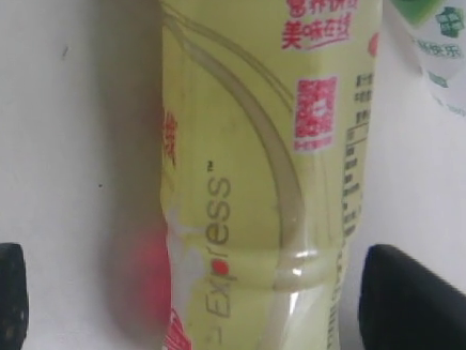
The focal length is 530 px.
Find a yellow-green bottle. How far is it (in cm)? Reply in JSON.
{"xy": [269, 168], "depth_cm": 14.1}
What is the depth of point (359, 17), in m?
0.136
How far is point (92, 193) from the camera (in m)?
0.179
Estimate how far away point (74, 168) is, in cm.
17.3
